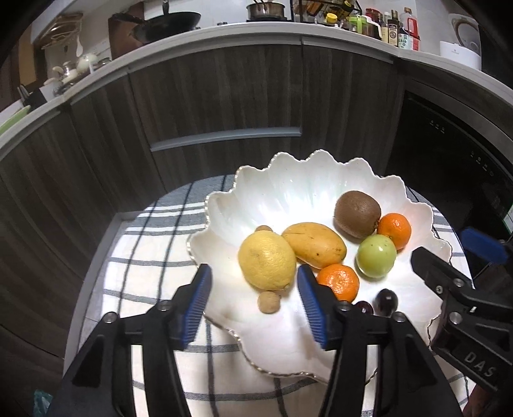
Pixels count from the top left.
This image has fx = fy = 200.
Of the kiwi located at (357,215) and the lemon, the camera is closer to the lemon.
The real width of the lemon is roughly 54 mm.
